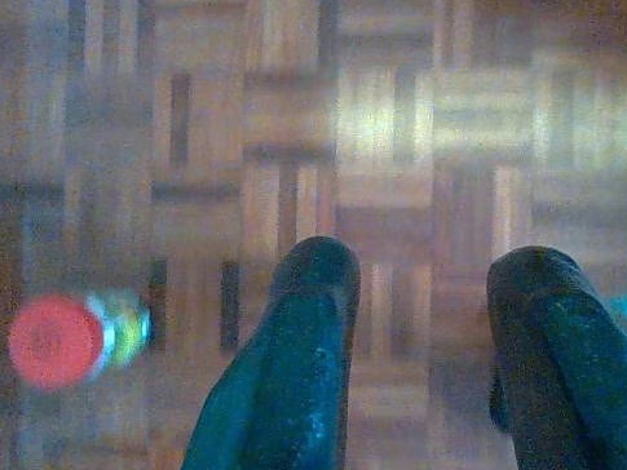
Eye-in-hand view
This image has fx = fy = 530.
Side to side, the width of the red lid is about 92mm.
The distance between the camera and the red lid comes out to 554mm.
